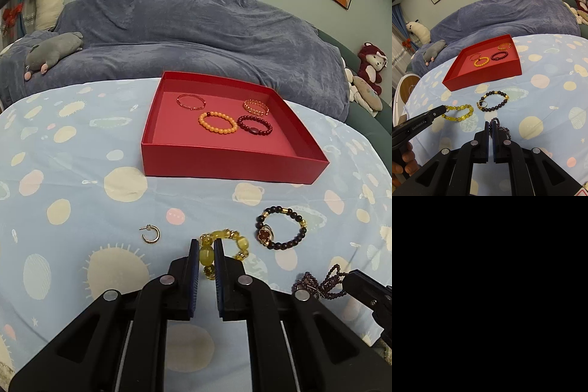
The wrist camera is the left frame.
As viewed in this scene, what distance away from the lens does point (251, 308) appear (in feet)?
0.194

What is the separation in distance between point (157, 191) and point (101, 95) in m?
0.291

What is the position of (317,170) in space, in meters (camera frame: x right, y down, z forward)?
(0.168, -0.035, 0.216)

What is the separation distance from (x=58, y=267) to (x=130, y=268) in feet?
0.260

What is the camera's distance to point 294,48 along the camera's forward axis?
828 mm

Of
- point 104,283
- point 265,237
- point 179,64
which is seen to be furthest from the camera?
point 179,64

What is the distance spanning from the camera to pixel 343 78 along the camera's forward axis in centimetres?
81.9

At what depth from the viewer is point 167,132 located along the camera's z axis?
0.857 ft

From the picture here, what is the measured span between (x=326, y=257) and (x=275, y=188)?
0.114m

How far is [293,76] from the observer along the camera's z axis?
774 mm

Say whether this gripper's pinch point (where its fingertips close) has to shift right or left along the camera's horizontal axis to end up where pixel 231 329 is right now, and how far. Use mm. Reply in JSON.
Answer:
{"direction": "right", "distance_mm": 23}

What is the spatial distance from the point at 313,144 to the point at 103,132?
0.322 metres

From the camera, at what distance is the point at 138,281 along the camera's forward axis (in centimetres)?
14.7

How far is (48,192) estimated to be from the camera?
0.585 feet

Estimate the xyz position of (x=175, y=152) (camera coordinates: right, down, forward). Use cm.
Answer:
(-2.1, -4.4, 18.1)

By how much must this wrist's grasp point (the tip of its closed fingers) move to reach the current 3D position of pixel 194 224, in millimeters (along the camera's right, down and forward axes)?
(-9, -6, 56)

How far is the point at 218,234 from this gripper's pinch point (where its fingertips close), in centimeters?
5.3

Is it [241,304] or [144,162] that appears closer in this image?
[241,304]

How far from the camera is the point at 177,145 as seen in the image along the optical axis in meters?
0.175

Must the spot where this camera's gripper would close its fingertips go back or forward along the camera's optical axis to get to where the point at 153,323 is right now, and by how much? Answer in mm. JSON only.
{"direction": "back", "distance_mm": 77}

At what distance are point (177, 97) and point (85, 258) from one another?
1.057 feet

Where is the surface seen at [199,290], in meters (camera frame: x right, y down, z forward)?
(0.003, 0.084, 0.150)

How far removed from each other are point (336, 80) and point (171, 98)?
128.2 centimetres

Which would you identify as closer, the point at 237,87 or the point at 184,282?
the point at 184,282

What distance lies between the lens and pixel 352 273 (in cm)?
10.5

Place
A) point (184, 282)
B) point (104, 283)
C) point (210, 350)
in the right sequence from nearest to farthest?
point (184, 282)
point (210, 350)
point (104, 283)
